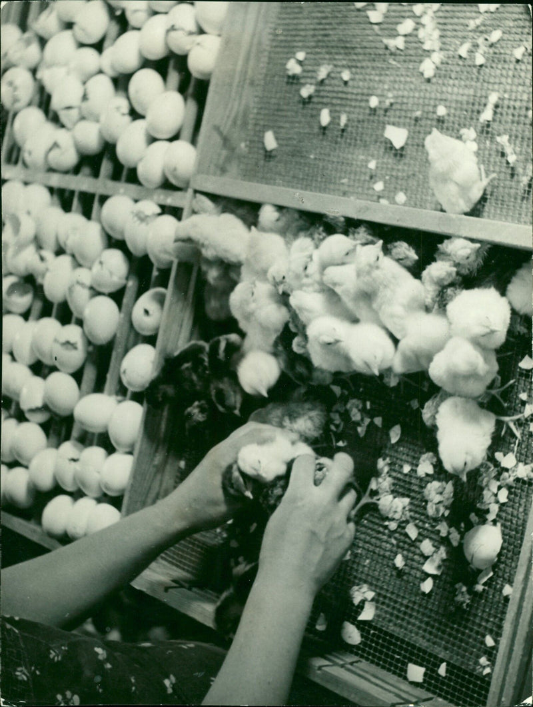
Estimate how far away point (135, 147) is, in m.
1.06
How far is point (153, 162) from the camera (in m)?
1.05
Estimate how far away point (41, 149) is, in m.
1.17
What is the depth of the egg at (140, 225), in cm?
104.9
